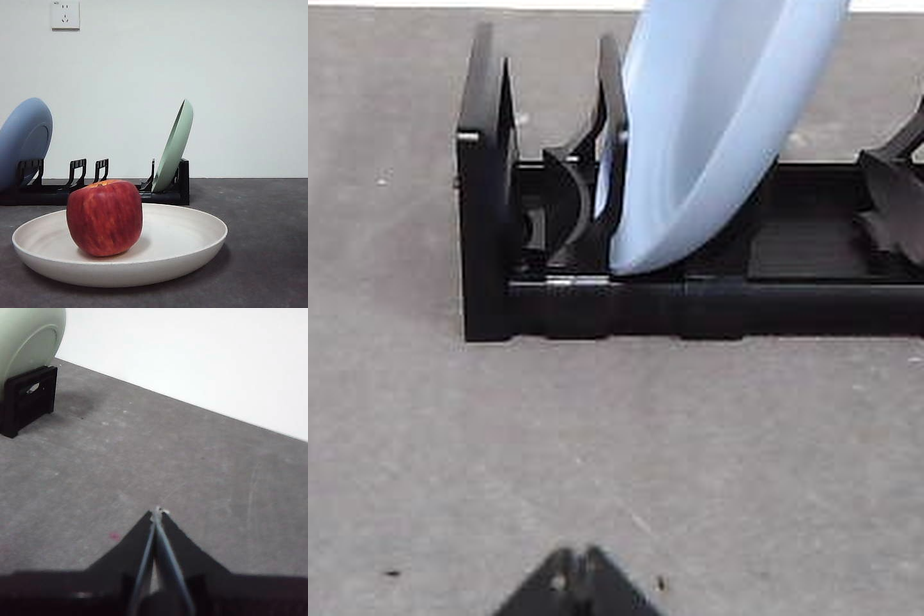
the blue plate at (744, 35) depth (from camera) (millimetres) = 385
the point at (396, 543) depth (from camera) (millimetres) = 290
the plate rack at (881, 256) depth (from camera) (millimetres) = 424
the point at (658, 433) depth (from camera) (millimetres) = 337
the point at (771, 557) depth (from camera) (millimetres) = 292
